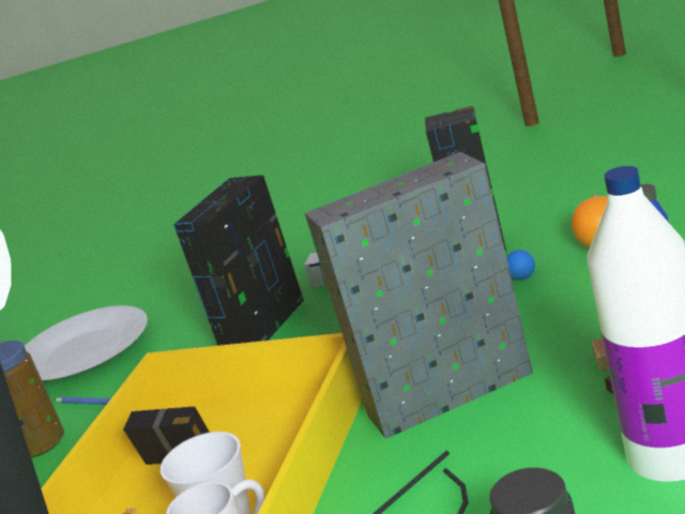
Give me the depth of the plate seen at (85, 341). I need it in feet. 5.6 feet
So how far away from us is the box seen at (422, 291) in this picture in feet? 3.9 feet
Give me the depth of the cup seen at (204, 463). I need it in feet. 4.0 feet
